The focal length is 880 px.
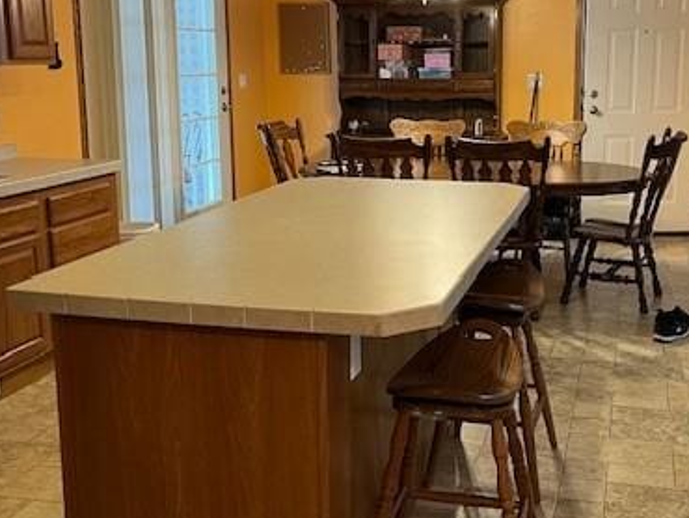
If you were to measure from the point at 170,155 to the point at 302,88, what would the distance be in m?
1.60

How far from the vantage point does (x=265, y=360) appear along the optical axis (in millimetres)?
1819

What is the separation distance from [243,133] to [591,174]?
3.02 metres

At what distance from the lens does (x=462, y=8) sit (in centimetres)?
629

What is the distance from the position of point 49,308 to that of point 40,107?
9.53ft

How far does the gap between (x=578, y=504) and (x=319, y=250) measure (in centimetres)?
121

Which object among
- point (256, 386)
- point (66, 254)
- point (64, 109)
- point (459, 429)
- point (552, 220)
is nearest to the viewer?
point (256, 386)

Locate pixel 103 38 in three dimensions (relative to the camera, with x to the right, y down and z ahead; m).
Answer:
(-1.31, -1.21, 4.90)

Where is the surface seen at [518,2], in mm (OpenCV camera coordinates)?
(1275, -1881, 6276)

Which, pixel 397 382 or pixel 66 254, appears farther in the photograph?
pixel 66 254

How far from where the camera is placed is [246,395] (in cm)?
186

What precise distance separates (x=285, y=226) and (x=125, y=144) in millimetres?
2990

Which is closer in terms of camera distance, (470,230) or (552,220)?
(470,230)

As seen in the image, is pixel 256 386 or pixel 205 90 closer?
pixel 256 386

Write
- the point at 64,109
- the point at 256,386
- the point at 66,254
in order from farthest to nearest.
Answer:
the point at 64,109 → the point at 66,254 → the point at 256,386

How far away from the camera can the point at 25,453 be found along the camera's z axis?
320 centimetres

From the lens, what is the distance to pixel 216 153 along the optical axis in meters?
6.38

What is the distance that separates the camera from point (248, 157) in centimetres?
682

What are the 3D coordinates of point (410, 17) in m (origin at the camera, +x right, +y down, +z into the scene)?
(0.50, -1.82, 6.51)

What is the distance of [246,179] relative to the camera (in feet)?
22.4

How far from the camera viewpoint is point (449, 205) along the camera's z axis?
274 cm

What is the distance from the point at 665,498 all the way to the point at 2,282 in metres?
2.54

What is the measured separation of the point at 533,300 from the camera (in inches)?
103
